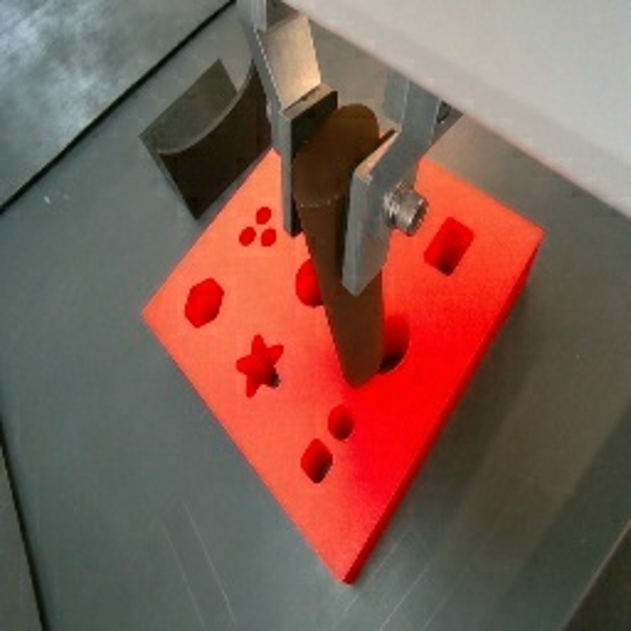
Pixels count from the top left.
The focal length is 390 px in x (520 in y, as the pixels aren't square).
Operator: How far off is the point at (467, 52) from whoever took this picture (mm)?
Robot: The point at (467, 52) sits about 64 mm away.
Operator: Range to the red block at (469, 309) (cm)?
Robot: It's roughly 26.4 cm from the lens.
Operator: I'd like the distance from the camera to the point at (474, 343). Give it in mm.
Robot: Around 255 mm.
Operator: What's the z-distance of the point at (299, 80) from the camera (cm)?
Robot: Around 12.5 cm.
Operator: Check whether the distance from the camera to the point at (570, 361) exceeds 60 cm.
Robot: No.
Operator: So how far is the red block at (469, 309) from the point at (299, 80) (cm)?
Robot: Around 18.7 cm, point to point.
